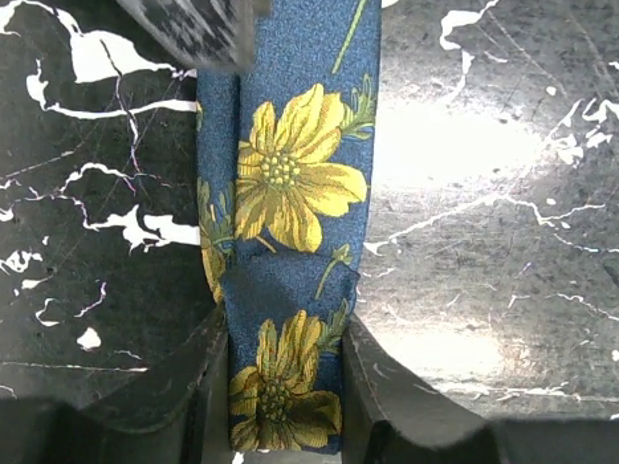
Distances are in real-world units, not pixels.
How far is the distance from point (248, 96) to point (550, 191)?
0.093m

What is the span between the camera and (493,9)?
146 mm

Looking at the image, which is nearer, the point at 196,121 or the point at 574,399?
the point at 196,121

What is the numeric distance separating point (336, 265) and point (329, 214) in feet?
0.048

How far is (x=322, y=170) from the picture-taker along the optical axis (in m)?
0.135

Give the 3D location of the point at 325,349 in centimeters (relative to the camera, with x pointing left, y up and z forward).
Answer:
(-0.4, -2.9, 12.5)

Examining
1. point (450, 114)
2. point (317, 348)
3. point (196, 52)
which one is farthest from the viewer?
point (450, 114)

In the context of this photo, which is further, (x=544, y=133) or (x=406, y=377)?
(x=544, y=133)

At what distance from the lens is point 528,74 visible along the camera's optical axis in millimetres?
150

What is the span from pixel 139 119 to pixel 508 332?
12.6cm

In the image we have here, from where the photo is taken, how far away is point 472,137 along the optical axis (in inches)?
5.94

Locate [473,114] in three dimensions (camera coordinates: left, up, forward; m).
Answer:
(-0.047, 0.033, 0.150)

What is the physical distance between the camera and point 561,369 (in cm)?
16.3

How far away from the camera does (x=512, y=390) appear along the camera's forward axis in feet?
0.534

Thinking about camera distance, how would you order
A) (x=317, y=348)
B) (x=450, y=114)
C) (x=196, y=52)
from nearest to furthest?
1. (x=196, y=52)
2. (x=317, y=348)
3. (x=450, y=114)

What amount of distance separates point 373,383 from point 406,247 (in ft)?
0.230

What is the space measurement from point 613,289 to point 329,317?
96 mm

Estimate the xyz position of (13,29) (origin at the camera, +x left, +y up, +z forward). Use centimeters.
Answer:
(7.9, 5.4, 13.7)

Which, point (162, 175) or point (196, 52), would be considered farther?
point (162, 175)

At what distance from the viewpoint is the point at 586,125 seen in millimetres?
153

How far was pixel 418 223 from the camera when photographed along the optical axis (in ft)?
0.502

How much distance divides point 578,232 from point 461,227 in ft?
0.120

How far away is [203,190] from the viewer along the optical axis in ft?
0.460
